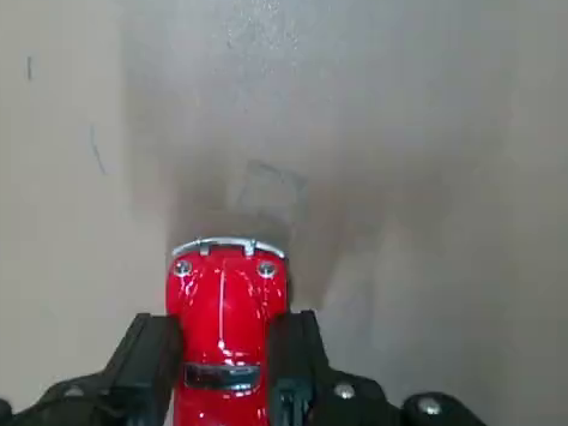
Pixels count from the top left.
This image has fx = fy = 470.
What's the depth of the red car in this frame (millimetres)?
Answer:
roughly 142 millimeters
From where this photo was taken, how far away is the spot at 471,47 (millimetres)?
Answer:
roughly 165 millimeters
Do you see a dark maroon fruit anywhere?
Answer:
no
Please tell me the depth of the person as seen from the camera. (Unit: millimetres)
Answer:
not found
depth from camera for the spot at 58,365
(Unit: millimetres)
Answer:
roughly 198 millimeters
